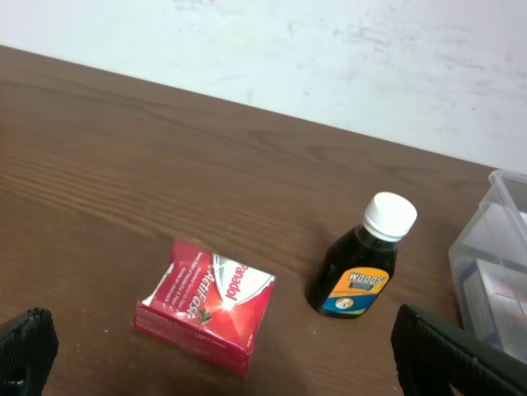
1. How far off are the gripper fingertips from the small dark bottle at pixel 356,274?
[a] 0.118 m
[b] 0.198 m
[b] 0.198 m
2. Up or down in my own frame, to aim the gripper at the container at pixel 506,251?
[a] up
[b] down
[b] down
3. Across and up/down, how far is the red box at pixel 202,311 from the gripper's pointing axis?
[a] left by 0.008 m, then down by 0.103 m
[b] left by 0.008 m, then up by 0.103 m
[a] left by 0.008 m, then down by 0.103 m
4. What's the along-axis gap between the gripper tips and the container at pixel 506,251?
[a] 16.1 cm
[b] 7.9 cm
[a] 16.1 cm
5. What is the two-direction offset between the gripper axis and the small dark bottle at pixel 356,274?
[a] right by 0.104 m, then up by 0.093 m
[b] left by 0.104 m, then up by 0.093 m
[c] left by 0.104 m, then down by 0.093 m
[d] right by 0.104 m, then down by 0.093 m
[d] right by 0.104 m, then down by 0.093 m
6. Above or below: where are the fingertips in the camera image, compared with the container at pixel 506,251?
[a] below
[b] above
[a] below
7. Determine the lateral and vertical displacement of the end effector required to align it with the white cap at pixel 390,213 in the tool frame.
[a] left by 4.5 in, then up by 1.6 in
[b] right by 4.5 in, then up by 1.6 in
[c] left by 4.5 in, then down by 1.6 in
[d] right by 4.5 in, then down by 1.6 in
[d] right by 4.5 in, then down by 1.6 in
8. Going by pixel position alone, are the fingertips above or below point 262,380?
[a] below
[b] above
[b] above
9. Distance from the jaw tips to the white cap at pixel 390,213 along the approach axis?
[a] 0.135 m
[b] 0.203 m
[a] 0.135 m
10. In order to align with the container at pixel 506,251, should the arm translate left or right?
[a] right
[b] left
[a] right
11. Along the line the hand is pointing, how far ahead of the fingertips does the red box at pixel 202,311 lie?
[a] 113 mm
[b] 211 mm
[a] 113 mm
